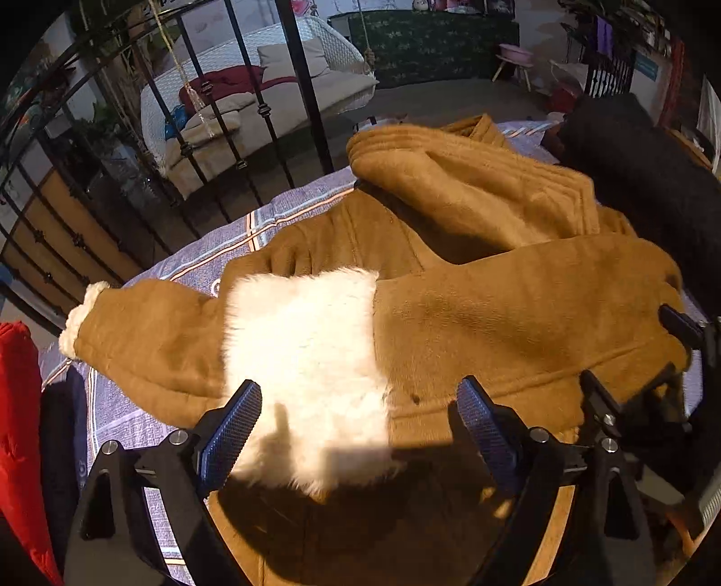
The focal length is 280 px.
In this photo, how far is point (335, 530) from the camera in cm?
11.1

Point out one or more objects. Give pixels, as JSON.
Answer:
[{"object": "blue checked sheet", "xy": [134, 419]}, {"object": "iron railing", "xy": [297, 67]}, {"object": "brown coat", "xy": [517, 315]}]

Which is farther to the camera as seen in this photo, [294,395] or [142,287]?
[142,287]

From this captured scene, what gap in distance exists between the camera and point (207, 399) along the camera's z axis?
6.33 inches

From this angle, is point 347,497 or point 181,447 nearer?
point 181,447

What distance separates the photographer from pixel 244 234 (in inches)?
12.20

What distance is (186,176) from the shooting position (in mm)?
871

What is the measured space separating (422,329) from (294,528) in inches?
5.37

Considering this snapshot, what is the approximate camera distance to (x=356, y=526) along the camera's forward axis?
0.370ft

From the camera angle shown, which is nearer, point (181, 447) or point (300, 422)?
point (181, 447)

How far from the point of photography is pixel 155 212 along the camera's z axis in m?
1.339

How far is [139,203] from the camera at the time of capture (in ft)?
4.078

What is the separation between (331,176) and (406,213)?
0.594 feet

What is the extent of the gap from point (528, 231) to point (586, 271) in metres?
0.053

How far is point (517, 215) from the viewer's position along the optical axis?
0.561ft

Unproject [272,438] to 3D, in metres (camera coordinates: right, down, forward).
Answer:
(-0.050, 0.076, 0.138)

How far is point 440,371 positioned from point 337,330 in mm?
64

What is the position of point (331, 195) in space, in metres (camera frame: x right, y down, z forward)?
(-0.034, -0.128, 0.311)
